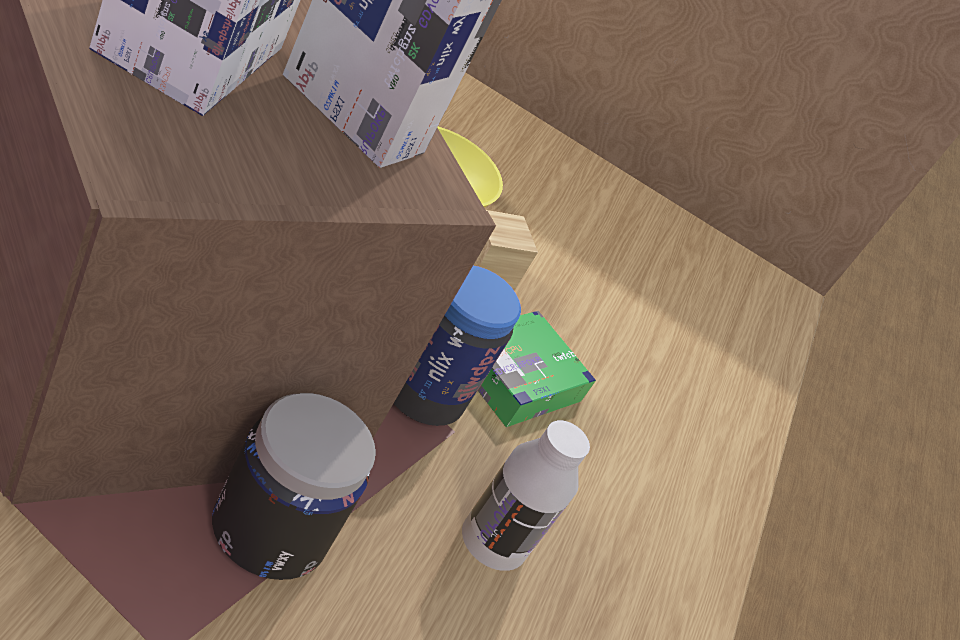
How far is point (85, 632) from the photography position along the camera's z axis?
706 millimetres

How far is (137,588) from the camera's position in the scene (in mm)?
738

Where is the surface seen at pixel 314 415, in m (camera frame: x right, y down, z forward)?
(-0.097, 0.056, 0.754)

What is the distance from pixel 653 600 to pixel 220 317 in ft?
1.279

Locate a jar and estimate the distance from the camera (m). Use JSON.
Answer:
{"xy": [461, 350], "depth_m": 0.872}

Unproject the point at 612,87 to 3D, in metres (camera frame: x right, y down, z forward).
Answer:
(0.135, -0.238, 1.318)

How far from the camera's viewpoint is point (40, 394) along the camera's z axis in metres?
0.688

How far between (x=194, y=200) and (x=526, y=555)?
0.356m

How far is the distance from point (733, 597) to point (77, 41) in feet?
1.930

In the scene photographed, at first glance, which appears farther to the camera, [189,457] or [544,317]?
[544,317]

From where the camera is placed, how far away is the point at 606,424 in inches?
39.94

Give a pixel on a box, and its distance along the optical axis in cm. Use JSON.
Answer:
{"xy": [534, 373], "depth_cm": 97.7}

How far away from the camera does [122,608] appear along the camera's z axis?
72.5 cm

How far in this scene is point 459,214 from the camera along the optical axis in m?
0.724

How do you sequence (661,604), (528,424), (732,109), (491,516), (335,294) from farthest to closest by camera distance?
(732,109)
(528,424)
(661,604)
(491,516)
(335,294)

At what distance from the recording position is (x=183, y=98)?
0.684 metres

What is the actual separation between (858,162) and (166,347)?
808mm

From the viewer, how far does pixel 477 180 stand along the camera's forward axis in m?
1.151

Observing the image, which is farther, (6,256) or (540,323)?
(540,323)
